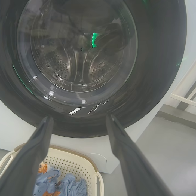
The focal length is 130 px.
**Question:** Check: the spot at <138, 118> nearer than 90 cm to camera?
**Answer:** Yep

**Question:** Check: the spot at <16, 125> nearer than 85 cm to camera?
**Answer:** Yep

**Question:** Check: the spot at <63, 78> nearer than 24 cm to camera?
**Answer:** Nope

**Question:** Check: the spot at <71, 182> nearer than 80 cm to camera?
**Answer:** Yep

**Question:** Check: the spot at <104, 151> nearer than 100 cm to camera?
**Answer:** Yep

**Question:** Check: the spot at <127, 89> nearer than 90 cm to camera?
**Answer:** Yep

